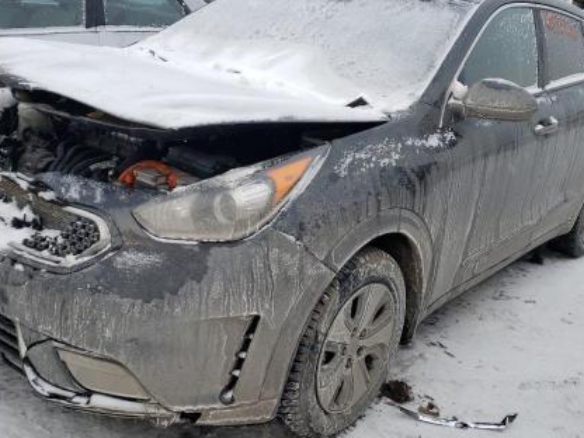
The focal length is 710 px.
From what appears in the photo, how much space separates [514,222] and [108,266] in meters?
2.22

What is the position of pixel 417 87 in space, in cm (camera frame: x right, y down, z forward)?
(49, -51, 278)

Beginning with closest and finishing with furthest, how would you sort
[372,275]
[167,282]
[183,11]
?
[167,282] < [372,275] < [183,11]

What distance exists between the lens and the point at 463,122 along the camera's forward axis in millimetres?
2904

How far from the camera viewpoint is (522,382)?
3245 mm

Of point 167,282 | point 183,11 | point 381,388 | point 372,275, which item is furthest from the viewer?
point 183,11

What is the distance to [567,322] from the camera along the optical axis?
13.1 feet

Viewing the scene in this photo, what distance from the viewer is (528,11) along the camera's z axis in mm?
3542

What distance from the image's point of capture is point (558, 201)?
13.2 feet

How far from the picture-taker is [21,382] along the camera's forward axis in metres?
2.68

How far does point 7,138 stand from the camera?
2.67 m

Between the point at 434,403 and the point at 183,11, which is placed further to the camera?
the point at 183,11

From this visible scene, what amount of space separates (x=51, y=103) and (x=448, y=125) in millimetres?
1500

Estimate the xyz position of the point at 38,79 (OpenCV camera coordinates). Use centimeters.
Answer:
(-82, -45, 229)

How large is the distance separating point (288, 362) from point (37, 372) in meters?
0.75

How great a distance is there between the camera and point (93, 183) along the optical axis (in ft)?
7.13

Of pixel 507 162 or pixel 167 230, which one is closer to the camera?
pixel 167 230

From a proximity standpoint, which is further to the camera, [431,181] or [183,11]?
[183,11]

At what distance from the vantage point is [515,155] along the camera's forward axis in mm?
3281

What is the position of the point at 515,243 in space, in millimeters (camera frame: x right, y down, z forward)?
(1138, 124, 3651)

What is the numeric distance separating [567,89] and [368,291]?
6.84 ft

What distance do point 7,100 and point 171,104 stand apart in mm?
1153

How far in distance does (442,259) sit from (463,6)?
1121 mm
